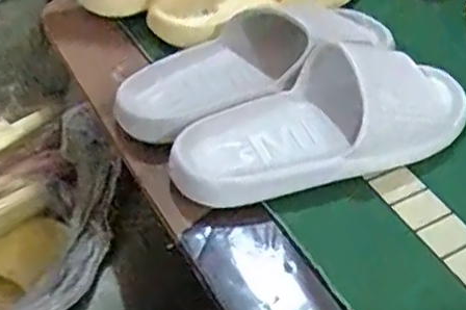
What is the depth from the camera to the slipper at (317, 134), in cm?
53.7
